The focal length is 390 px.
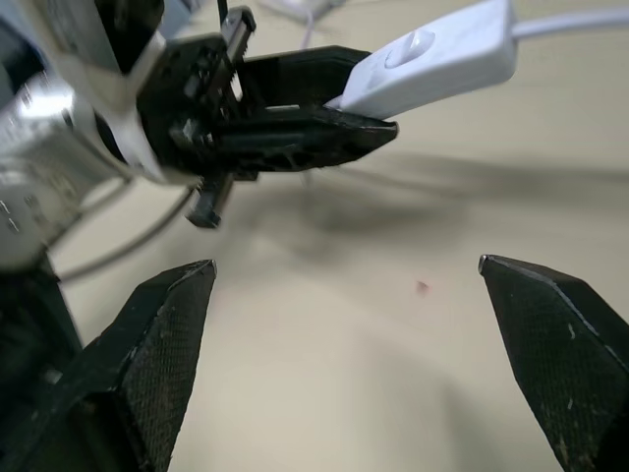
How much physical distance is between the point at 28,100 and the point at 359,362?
21.2cm

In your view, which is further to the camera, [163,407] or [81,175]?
[81,175]

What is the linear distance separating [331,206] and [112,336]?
0.565ft

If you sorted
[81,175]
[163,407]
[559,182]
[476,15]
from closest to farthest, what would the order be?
[163,407]
[476,15]
[559,182]
[81,175]

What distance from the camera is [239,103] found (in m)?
0.189

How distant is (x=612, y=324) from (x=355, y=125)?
0.101 meters

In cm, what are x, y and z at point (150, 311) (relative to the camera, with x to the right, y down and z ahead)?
(-2.8, 1.3, 6.8)

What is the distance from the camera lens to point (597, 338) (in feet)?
0.201

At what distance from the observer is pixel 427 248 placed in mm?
183

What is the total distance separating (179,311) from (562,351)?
0.238 ft

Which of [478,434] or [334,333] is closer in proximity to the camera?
[478,434]

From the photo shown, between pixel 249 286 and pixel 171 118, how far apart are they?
10.3 cm

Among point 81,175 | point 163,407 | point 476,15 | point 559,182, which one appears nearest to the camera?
point 163,407

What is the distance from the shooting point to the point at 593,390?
0.062m

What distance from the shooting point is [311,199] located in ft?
0.783

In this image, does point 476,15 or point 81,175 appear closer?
point 476,15

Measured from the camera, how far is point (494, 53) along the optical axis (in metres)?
0.110

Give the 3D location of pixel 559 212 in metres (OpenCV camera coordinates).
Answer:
(0.104, -0.009, 0.160)

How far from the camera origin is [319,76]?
0.590ft

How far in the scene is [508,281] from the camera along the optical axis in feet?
0.291

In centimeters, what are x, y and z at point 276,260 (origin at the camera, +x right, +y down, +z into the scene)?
(-1.9, 1.4, 22.5)

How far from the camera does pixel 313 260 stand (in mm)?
212

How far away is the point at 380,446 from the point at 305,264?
0.099 metres
